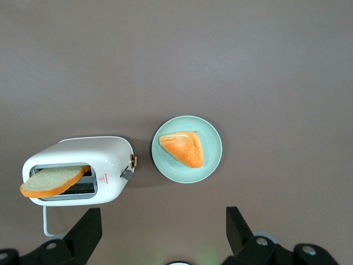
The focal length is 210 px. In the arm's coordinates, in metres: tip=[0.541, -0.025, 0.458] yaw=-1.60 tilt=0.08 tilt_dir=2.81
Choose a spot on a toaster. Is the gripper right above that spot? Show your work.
Toaster: pixel (113, 160)
Spot straight below the gripper: (179, 119)
Error right in the image ≈ -0.150 m
Error up in the image ≈ -0.071 m
Image right, in the arm's axes = (cos(yaw), sin(yaw)) = (cos(-1.60), sin(-1.60)) = (-0.029, -1.000)
Image up, in the arm's axes = (-sin(yaw), cos(yaw)) = (1.000, -0.029)
Move = error right * image right + error up * image up = -0.150 * (-0.029, -1.000) + (-0.071) * (1.000, -0.029) = (-0.067, 0.152) m
Target = tip + move = (0.541, -0.025) + (-0.067, 0.152) = (0.474, 0.127) m
Distance to move = sqrt((-0.067)^2 + 0.152^2) = 0.166 m
Lined up (within 0.02 m)? 0.166 >= 0.02, so no
